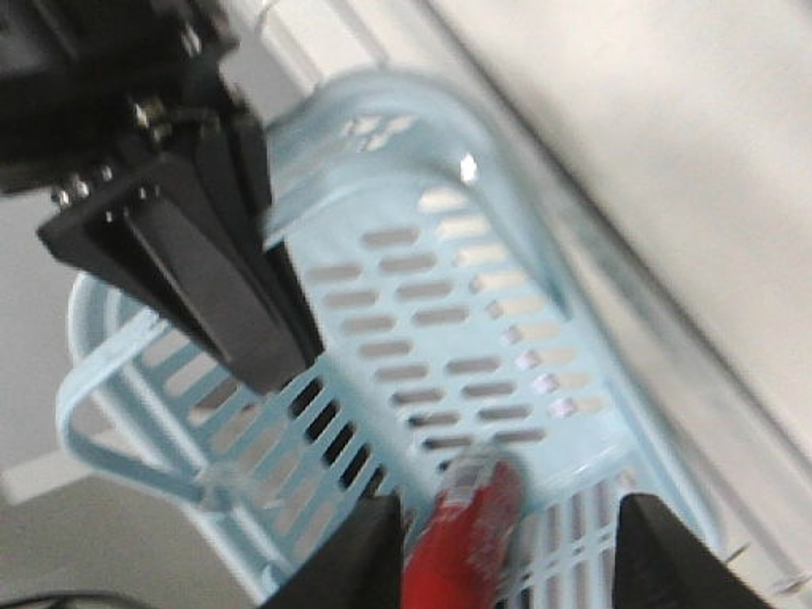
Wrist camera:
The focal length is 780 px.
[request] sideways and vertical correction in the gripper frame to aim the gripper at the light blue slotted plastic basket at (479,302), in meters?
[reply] left by 0.012 meters; down by 0.062 meters
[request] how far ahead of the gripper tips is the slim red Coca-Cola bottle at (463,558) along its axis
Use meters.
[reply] approximately 0.233 meters
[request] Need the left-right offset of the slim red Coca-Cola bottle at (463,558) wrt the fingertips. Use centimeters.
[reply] left by 1.9 centimeters
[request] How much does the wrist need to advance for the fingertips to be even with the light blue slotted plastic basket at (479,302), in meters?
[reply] approximately 0.329 meters
